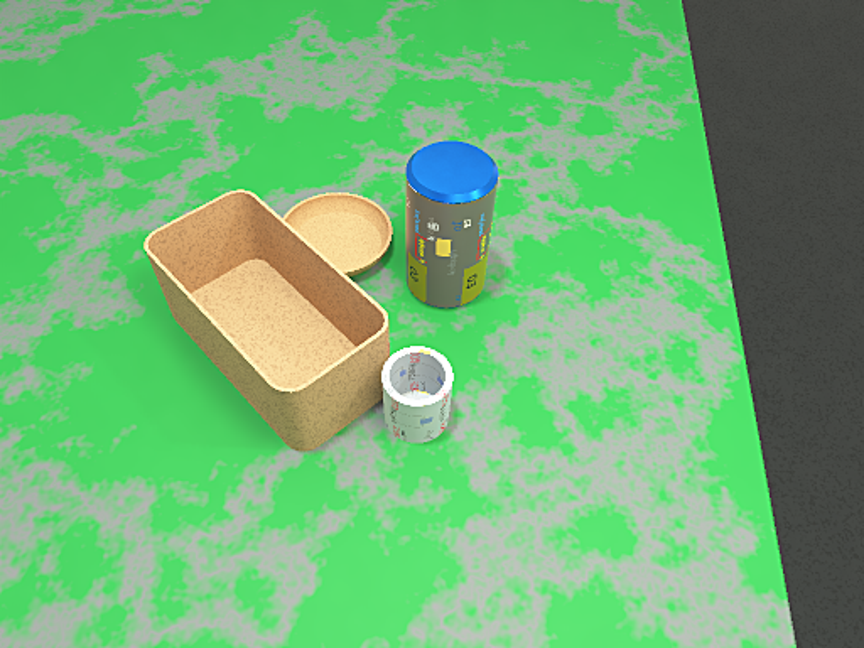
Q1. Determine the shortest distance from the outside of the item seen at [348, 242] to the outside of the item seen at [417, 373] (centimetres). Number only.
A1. 11.1

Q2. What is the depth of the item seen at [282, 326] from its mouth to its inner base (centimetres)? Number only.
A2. 7.5

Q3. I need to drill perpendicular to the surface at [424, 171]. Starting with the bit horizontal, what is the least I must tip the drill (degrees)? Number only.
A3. 89

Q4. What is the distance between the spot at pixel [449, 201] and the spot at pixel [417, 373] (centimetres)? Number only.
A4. 12.4

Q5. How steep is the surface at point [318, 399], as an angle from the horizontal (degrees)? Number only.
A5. 90

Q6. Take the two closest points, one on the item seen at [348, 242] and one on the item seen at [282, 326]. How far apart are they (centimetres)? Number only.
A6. 0.6

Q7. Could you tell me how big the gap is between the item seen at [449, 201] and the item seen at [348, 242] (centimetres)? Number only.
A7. 2.0

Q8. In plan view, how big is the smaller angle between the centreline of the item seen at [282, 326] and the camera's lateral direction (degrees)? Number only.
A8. 47

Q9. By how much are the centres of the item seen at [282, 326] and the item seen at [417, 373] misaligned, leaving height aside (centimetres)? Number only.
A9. 12.4

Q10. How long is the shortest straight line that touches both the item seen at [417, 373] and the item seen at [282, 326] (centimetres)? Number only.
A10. 0.4

